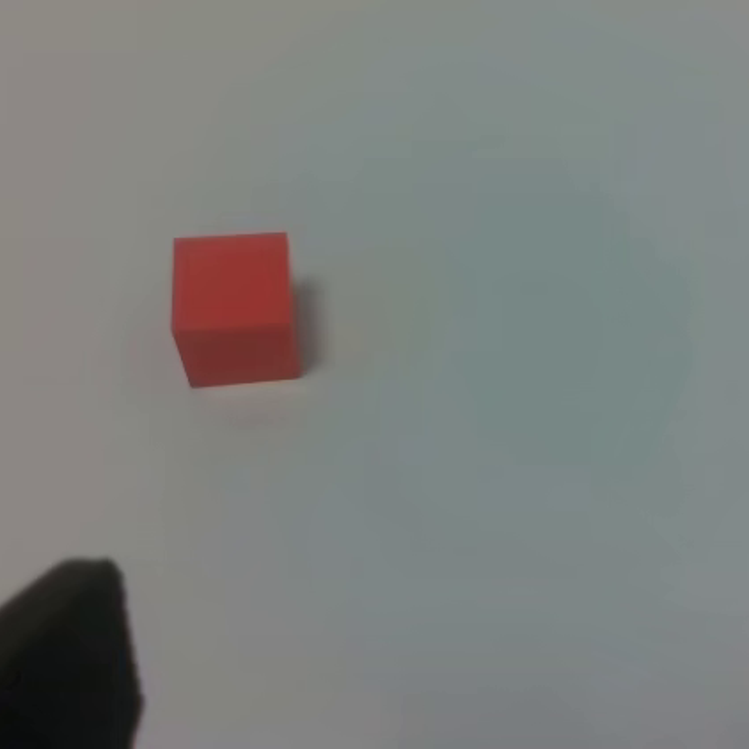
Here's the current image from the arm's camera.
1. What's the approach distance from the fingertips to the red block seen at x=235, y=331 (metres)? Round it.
0.25
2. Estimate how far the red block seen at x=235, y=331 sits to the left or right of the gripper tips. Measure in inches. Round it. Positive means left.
3
